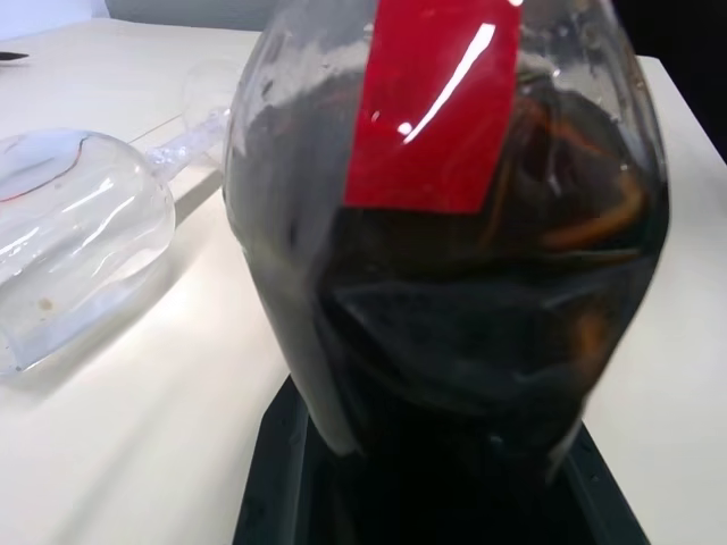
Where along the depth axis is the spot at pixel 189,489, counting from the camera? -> 12.3 cm
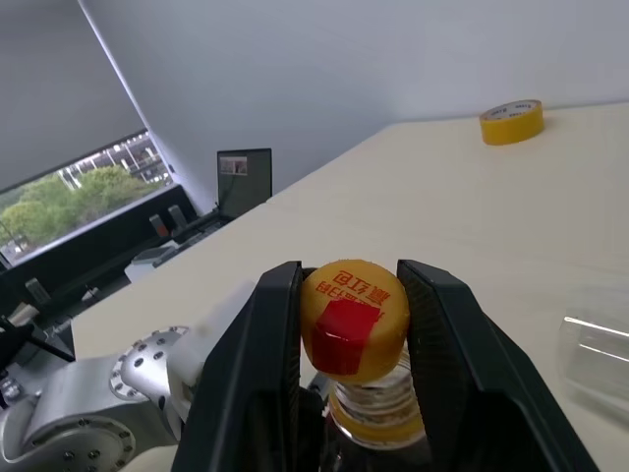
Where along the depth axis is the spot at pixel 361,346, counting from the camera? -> 8.0 cm
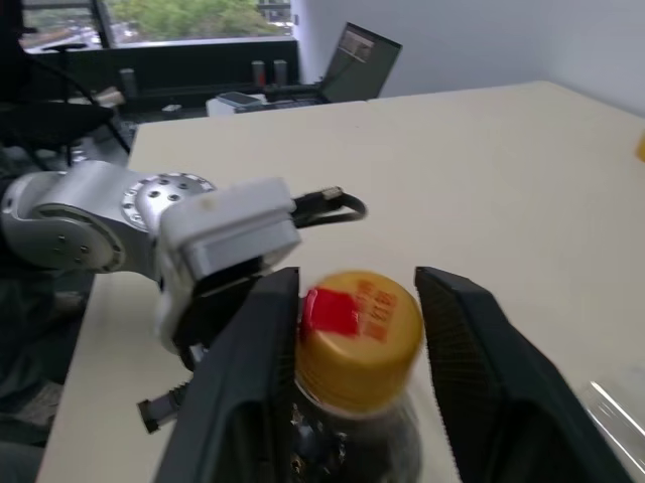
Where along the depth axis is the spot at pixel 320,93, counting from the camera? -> 104.5 cm
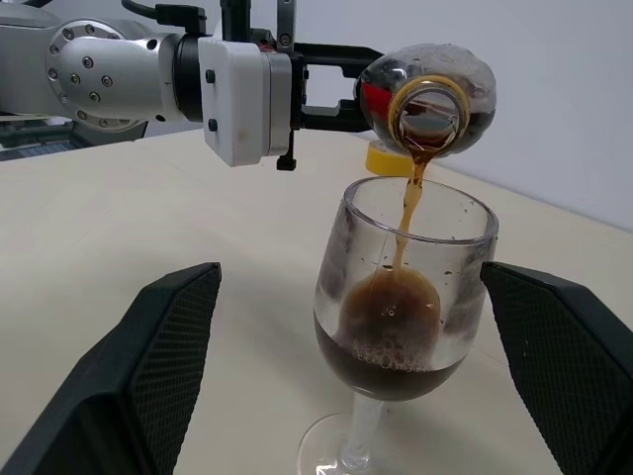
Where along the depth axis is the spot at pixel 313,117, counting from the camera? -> 21.2 cm
